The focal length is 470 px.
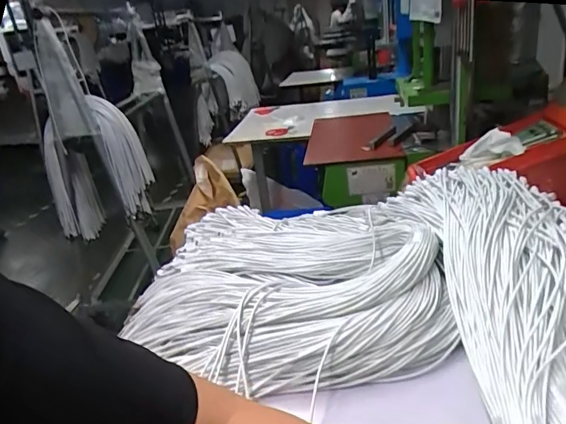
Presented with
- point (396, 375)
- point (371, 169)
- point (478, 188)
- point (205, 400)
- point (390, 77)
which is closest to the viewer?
point (205, 400)

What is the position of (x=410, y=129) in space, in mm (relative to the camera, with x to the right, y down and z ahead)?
(336, -219, 1229)

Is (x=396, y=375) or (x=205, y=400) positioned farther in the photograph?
(x=396, y=375)

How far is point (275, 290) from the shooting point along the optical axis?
633 millimetres

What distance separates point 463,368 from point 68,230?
1.750 meters

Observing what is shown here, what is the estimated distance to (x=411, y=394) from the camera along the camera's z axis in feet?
1.799

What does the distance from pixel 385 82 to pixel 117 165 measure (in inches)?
44.38

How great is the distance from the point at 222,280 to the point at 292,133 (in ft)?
3.261

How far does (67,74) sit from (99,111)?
0.157 m

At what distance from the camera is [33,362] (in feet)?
0.810

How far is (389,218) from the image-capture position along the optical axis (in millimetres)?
767

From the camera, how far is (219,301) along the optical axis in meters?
0.629

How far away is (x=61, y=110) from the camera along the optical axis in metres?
1.676

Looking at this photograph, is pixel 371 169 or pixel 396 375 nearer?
pixel 396 375

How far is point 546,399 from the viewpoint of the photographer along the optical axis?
40.3cm

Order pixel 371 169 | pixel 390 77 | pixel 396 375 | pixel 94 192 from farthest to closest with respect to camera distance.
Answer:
pixel 94 192, pixel 390 77, pixel 371 169, pixel 396 375

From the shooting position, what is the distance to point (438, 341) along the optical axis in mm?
561

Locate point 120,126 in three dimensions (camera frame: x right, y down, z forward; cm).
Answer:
(-62.6, -32.8, 179.2)

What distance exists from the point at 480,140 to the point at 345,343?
24.45 inches

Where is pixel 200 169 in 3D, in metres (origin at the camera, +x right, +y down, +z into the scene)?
(-0.370, -0.192, 2.089)

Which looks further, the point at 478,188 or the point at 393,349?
the point at 478,188

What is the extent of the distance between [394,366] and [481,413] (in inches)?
4.54

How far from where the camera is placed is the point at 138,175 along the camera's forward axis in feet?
6.279
